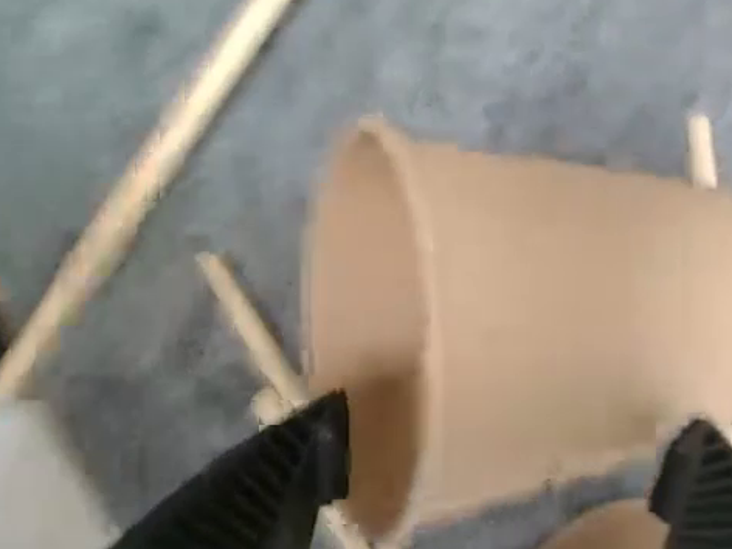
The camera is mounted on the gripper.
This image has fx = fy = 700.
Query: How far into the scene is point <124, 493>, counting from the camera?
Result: 17.0 cm
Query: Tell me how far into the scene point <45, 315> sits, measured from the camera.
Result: 14.8 cm
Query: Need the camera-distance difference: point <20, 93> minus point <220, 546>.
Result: 4.7 cm
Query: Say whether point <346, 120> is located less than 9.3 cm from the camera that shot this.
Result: Nope
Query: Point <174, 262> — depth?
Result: 15.6 cm
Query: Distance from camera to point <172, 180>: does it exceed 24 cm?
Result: Nope
